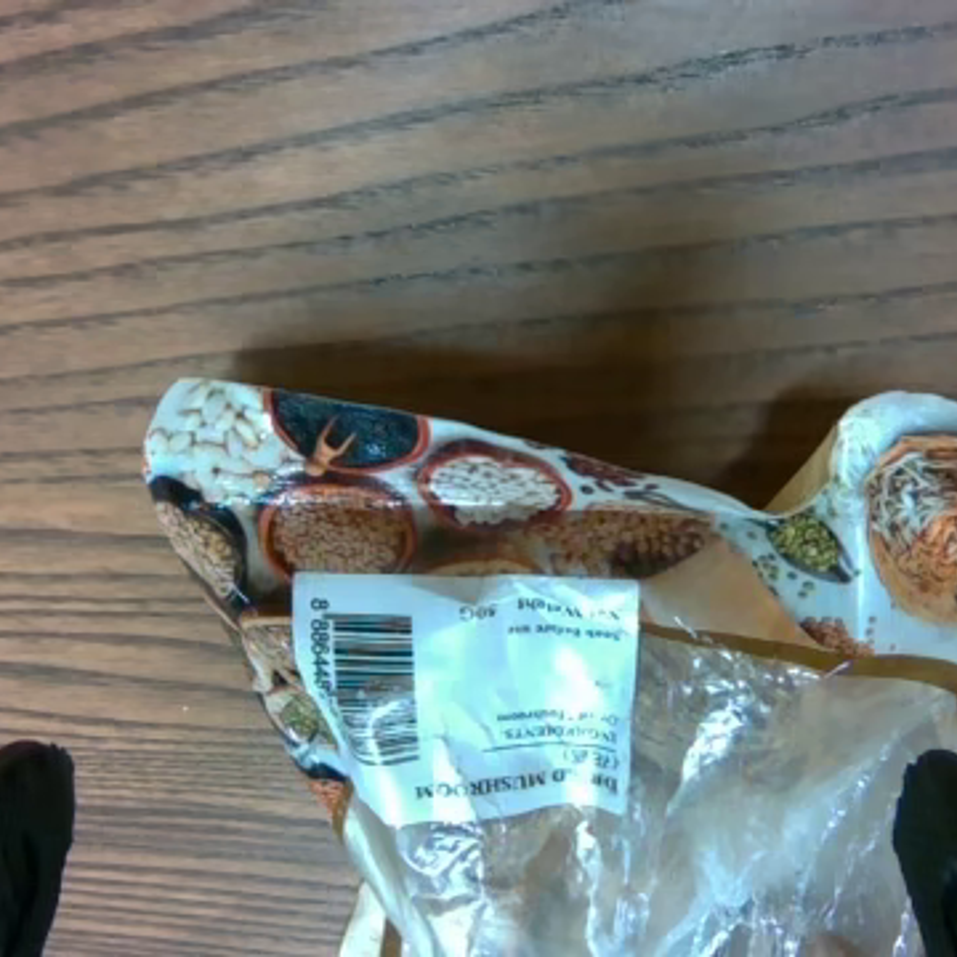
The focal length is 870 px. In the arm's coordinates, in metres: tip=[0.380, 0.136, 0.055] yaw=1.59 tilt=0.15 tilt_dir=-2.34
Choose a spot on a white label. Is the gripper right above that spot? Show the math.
White label: pixel (442, 695)
Spot straight below the gripper: (509, 665)
Offset right in the image ≈ -0.009 m
Offset up in the image ≈ -0.005 m
Image right, in the arm's axes = (cos(yaw), sin(yaw)) = (cos(1.59), sin(1.59)) = (-0.019, 1.000)
Image up, in the arm's axes = (-sin(yaw), cos(yaw)) = (-1.000, -0.019)
Move = offset right · image right + offset up · image up = -0.009 · (-0.019, 1.000) + (-0.005) · (-1.000, -0.019) = (0.005, -0.009) m
Target = tip + move = (0.380, 0.136) + (0.005, -0.009) = (0.385, 0.127) m
Length of the move = √(0.005² + (-0.009)²) = 0.010 m
Lined up (within 0.02 m)? 0.010 < 0.02, so yes
